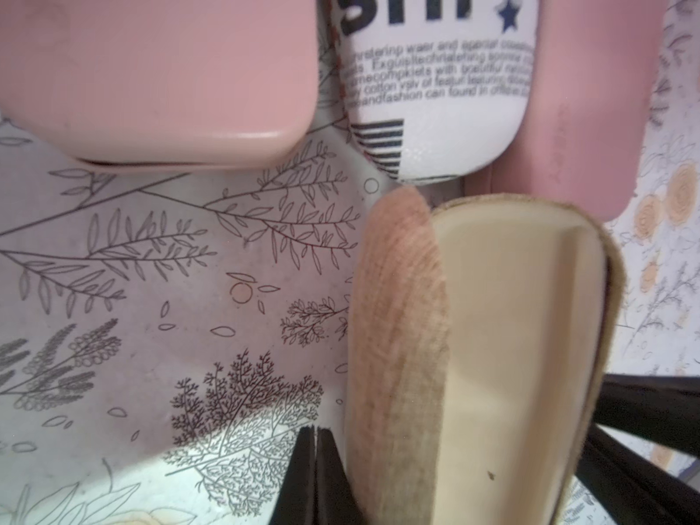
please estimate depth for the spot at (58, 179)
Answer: 75 millimetres.
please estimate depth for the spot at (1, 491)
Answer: 76 millimetres.
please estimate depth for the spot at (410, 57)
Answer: 83 millimetres.
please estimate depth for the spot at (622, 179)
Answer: 134 millimetres.
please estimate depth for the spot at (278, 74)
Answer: 68 millimetres.
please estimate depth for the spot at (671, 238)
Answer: 222 millimetres.
